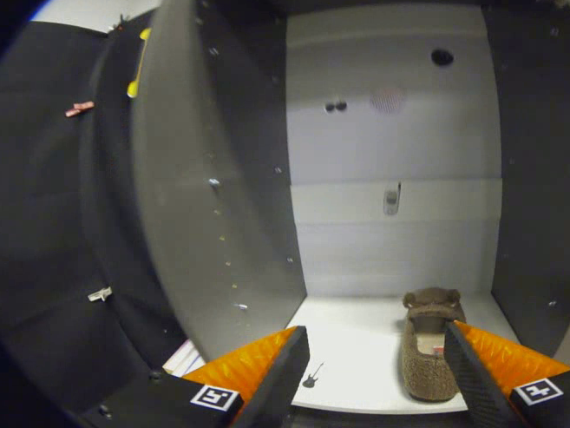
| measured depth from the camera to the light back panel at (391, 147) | 0.394 m |
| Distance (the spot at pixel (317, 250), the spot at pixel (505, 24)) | 0.509 m |
